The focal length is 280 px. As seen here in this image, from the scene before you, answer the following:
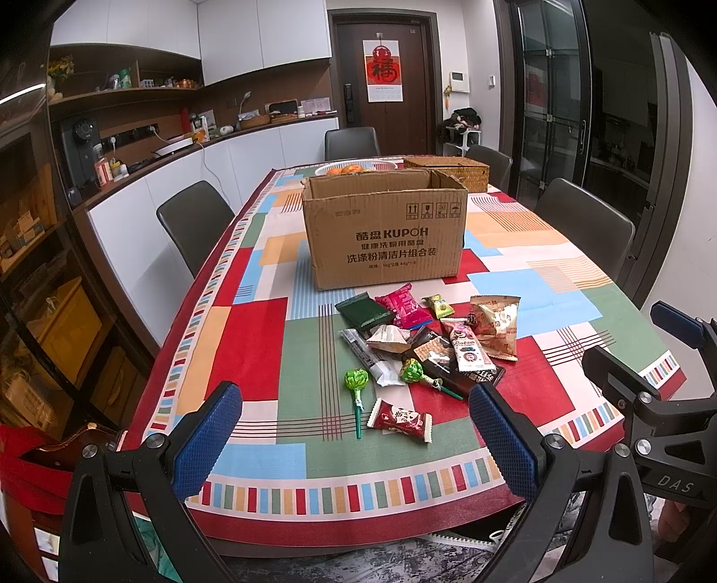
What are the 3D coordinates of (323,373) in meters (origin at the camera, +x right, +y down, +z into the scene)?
(-0.038, 0.080, 0.320)

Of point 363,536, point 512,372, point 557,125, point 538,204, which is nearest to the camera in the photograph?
point 363,536

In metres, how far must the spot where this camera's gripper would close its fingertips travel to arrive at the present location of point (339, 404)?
0.174

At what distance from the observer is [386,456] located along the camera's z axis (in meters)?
0.237

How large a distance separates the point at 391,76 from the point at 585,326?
8.788 ft

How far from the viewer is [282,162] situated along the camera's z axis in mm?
1954

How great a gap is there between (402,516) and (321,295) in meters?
0.331

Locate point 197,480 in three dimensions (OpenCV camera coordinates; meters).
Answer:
(-0.052, 0.057, 0.066)

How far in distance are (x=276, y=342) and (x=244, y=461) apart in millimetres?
169

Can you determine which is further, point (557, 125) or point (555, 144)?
point (555, 144)

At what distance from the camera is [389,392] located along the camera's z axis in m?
0.292

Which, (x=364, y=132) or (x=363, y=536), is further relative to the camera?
(x=364, y=132)

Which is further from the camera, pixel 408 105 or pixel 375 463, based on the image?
pixel 408 105

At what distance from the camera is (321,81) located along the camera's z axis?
175.3cm

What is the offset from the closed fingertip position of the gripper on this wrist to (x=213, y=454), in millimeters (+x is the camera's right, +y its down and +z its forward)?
(-52, 20, -50)

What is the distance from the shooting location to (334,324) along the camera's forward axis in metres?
0.381

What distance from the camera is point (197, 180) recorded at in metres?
1.327

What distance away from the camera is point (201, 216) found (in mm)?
901

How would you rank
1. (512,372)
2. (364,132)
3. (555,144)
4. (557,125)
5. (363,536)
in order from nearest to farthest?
1. (363,536)
2. (512,372)
3. (557,125)
4. (555,144)
5. (364,132)

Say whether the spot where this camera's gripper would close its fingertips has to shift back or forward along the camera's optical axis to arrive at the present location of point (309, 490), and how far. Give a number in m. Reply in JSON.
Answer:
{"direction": "forward", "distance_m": 0.083}

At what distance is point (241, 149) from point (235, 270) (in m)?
1.886

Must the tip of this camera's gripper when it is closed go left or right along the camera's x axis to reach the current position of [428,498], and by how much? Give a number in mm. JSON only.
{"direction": "right", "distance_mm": 66}

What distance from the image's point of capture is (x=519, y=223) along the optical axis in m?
0.597

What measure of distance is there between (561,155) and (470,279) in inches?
65.18

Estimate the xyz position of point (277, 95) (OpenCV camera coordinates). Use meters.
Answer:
(-0.664, -1.786, 1.776)

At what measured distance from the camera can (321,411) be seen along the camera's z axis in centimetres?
28.2

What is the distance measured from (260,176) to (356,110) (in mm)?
1103
